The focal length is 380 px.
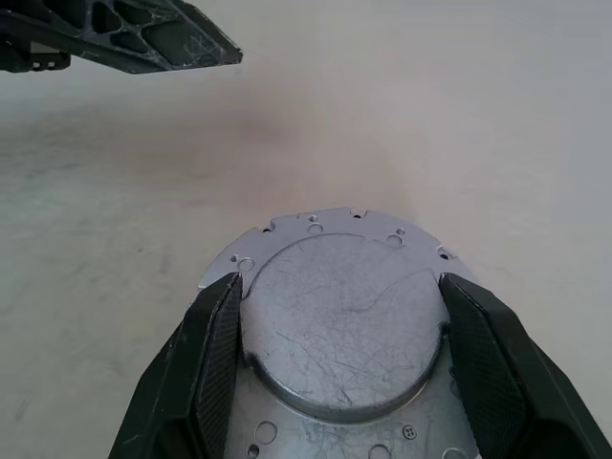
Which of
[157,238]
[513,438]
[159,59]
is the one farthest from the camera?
[157,238]

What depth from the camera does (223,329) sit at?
0.269 ft

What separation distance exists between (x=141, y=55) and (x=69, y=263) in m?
0.10

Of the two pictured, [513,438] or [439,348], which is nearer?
[513,438]

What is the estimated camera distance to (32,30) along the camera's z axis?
4.04 inches

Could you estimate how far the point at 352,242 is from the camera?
11.1 cm

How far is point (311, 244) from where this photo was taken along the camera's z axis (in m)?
0.11

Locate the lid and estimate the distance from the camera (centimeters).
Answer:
(339,330), 9.2 centimeters

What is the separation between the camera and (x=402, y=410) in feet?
0.27

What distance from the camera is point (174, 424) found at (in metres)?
0.06

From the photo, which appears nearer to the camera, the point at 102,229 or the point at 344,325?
the point at 344,325

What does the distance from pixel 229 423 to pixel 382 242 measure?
63 mm

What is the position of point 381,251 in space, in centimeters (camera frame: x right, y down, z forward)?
(2.3, 0.7, 10.9)

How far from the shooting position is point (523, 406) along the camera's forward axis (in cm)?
6.2

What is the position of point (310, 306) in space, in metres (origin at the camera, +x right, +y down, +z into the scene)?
(0.002, 0.021, 0.097)

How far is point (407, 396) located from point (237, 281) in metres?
0.05

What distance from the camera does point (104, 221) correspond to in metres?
0.18

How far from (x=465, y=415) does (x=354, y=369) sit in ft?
0.09
